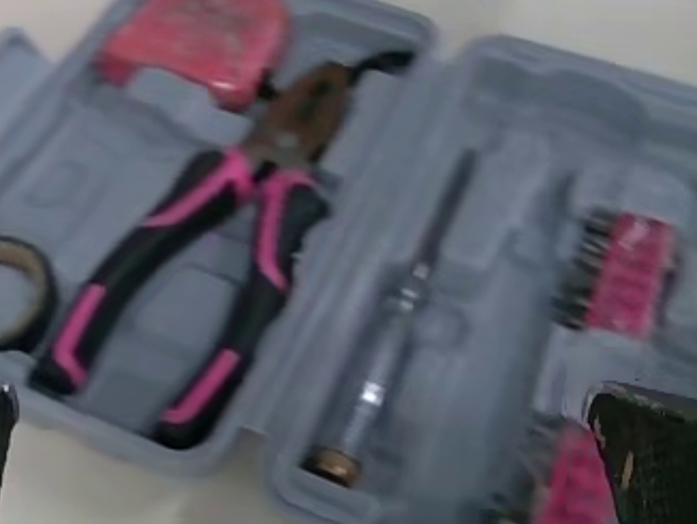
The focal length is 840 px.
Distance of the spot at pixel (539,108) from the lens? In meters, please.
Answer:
0.312 m.
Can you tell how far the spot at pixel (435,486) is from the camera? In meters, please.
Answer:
0.221 m.
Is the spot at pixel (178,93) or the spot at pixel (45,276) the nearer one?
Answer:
The spot at pixel (45,276).
